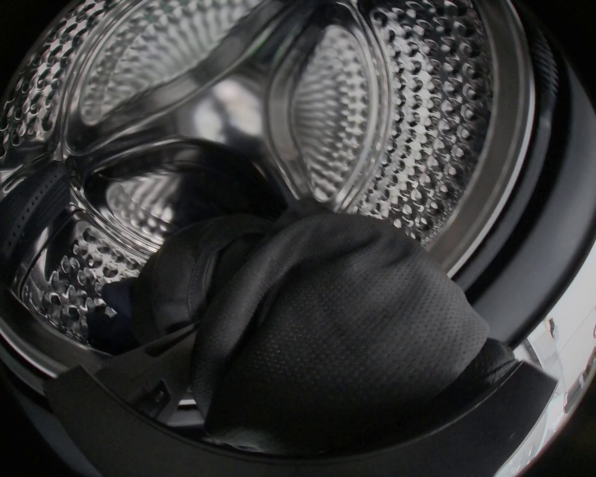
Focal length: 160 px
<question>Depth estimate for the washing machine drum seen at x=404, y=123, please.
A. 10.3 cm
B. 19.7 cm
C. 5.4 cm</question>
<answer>B</answer>
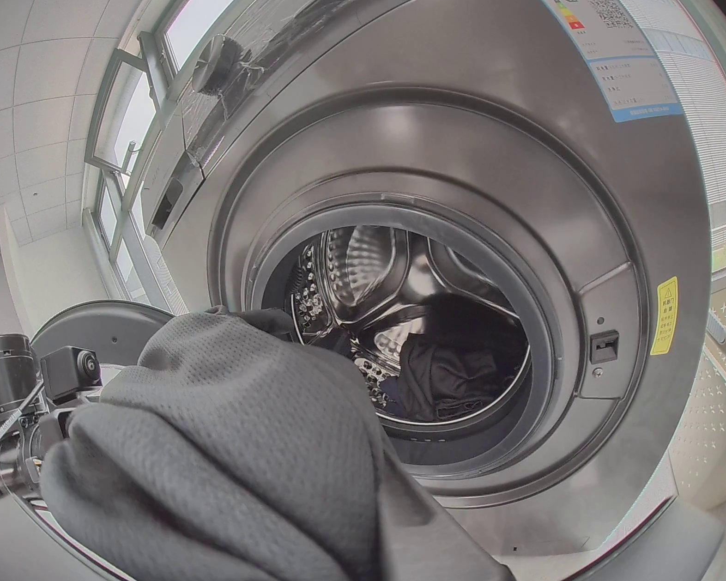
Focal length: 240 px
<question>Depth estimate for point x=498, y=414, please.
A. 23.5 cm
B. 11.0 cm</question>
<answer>A</answer>
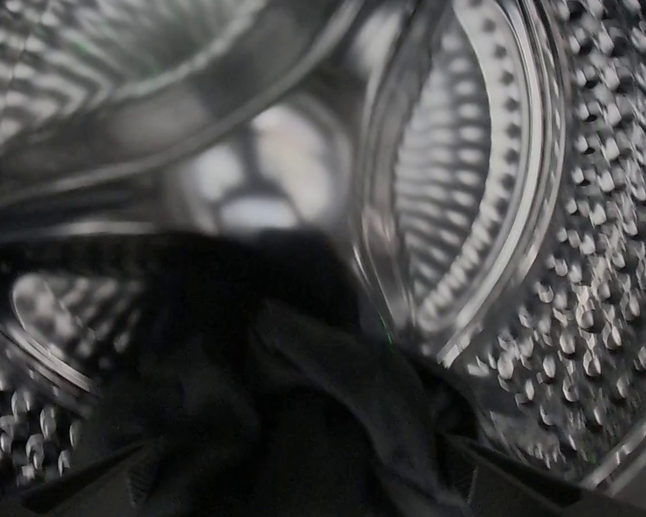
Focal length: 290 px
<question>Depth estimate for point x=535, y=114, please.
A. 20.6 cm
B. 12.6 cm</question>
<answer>A</answer>
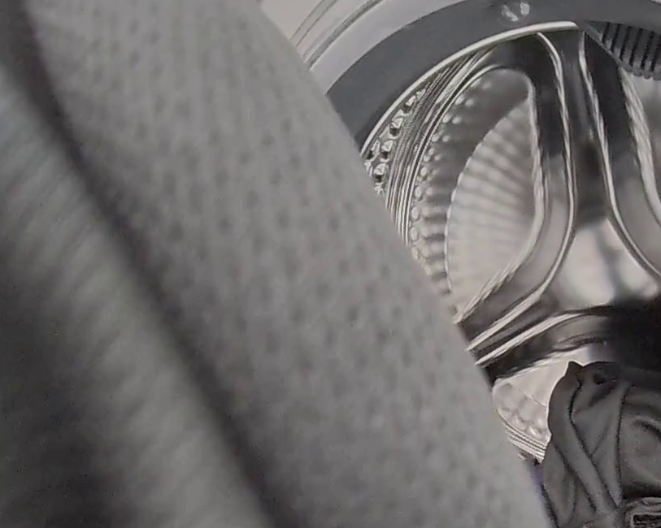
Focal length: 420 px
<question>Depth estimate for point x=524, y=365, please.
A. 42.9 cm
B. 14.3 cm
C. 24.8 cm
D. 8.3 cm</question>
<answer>A</answer>
